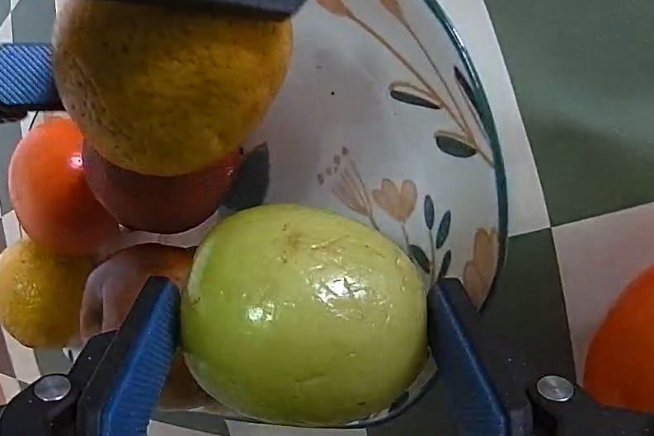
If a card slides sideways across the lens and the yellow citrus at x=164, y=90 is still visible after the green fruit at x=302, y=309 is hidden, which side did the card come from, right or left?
right
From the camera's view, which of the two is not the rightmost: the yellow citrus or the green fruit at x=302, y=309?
the yellow citrus
